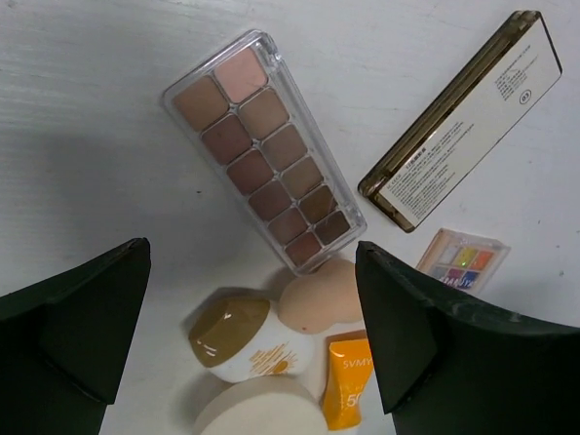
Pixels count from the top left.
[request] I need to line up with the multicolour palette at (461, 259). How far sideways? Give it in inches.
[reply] right: 5.9
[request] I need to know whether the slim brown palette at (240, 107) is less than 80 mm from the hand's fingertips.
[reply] yes
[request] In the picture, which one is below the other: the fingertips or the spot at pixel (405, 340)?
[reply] the spot at pixel (405, 340)
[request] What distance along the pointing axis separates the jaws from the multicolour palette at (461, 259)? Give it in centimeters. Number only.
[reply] 6.6
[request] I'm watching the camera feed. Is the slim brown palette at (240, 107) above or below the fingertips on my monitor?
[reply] above
